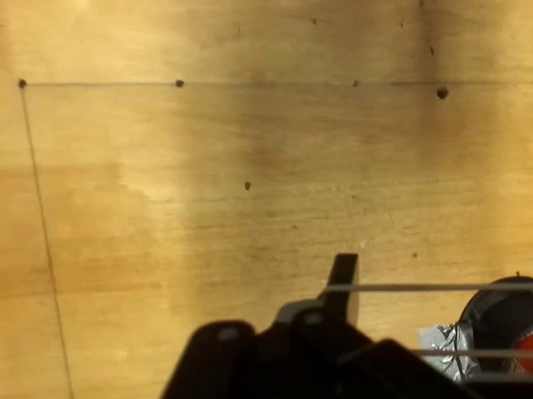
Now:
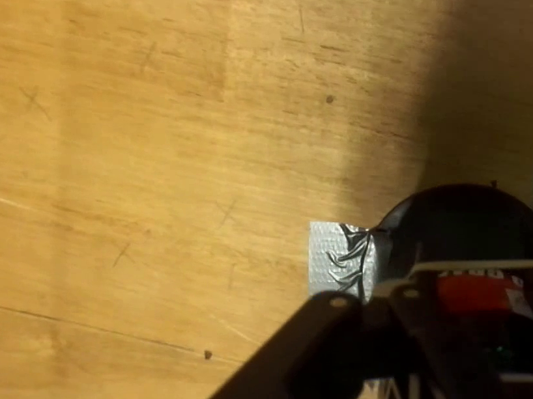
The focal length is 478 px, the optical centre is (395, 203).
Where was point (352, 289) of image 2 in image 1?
[453, 364]
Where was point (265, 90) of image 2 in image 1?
[376, 261]
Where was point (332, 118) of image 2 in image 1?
[418, 265]
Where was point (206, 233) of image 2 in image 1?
hidden
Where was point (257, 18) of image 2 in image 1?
[364, 223]
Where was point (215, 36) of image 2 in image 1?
[341, 240]
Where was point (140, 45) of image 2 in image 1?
[297, 258]
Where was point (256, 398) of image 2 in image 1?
on the gripper
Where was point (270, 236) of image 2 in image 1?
hidden
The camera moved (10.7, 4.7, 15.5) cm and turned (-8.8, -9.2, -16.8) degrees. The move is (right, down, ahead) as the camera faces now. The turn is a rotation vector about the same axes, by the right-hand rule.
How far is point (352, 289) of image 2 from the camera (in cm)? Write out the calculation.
Same point in image 1: (453, 364)
Lens distortion: small
Corrected for the turn = (453, 364) rotated by (8.8, 9.2, 16.8) degrees = (490, 310)
Parallax in x = 490 − 352 = 138 px
Pixels from centre = 490 − 395 = 95 px
Depth = (focal length × move right − pixels from centre × move ahead) / parallax = (478 × 10.7 − 95 × 15.5) / 138 = (5114.6 − 1472.5) / 138 = 3642.1 / 138 = 26.4 cm
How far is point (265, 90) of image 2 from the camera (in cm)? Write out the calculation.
Same point in image 1: (376, 261)
Lens distortion: small
Corrected for the turn = (376, 261) rotated by (8.8, 9.2, 16.8) degrees = (447, 192)
Parallax in x = 447 − 265 = 182 px
Pixels from centre = 447 − 395 = 52 px
Depth = (focal length × move right − pixels from centre × move ahead) / parallax = (478 × 10.7 − 52 × 15.5) / 182 = (5114.6 − 806) / 182 = 4308.6 / 182 = 23.7 cm
